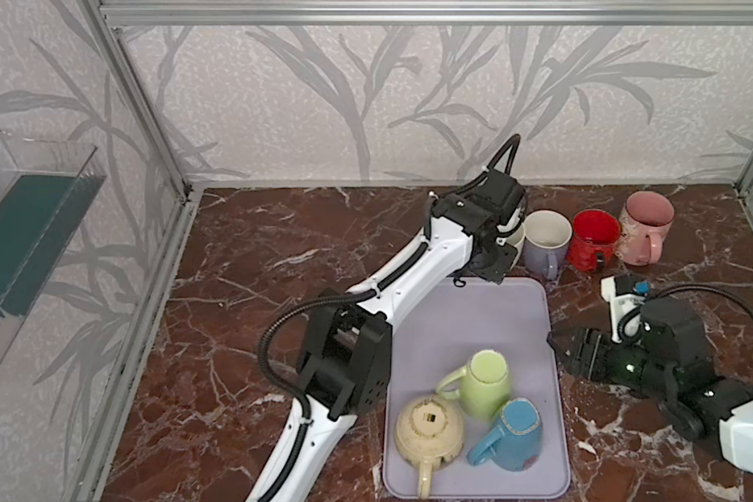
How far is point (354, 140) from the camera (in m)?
1.201
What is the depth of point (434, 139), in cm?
120.0
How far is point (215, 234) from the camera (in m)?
1.157
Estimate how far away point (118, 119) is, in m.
1.064
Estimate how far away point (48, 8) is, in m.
0.870
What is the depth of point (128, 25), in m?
0.977
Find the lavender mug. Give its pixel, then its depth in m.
(545, 242), 1.103 m
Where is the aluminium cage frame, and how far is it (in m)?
(118, 17), 0.961 m
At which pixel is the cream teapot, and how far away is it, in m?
(430, 433), 0.812 m
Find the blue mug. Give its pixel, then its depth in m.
(517, 441), 0.802 m
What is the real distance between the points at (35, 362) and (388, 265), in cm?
55.9
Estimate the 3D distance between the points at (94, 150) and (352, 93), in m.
0.474
